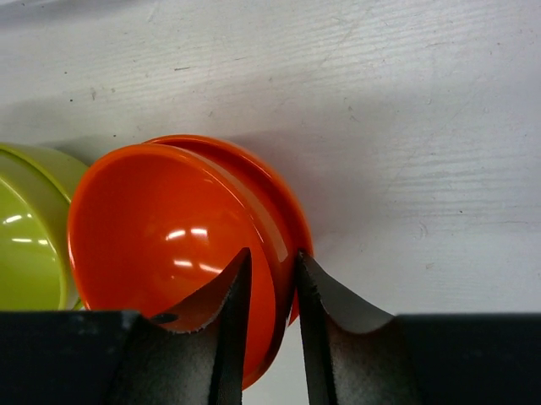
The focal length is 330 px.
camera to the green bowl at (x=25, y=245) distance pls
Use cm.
21
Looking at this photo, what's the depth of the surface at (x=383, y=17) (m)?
0.15
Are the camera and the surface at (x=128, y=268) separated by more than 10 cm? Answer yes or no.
yes
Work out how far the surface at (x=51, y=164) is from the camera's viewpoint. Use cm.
17
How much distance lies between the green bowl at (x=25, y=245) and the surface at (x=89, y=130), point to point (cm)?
8
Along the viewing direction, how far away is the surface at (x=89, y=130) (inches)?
8
